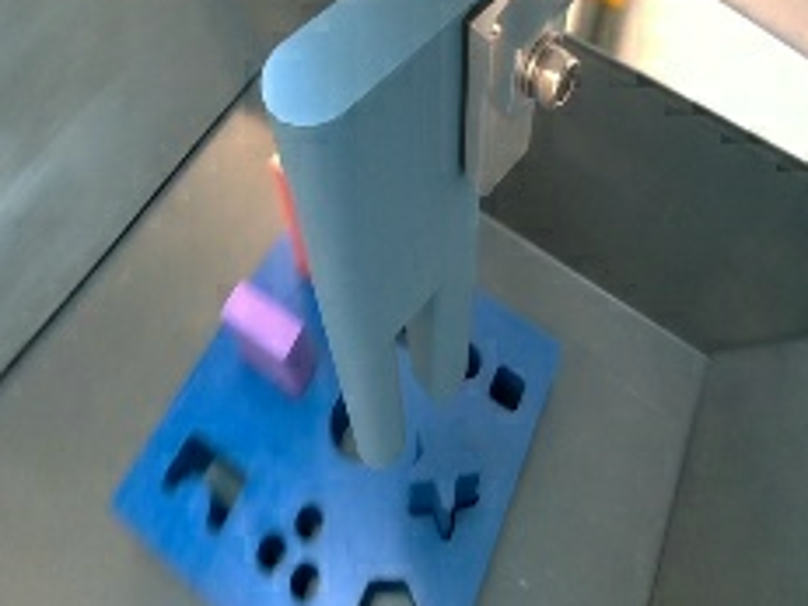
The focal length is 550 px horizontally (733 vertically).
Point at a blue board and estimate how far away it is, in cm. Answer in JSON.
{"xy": [260, 495], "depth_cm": 35.8}
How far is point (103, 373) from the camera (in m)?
0.445
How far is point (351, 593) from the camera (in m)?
0.334
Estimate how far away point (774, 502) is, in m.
0.355
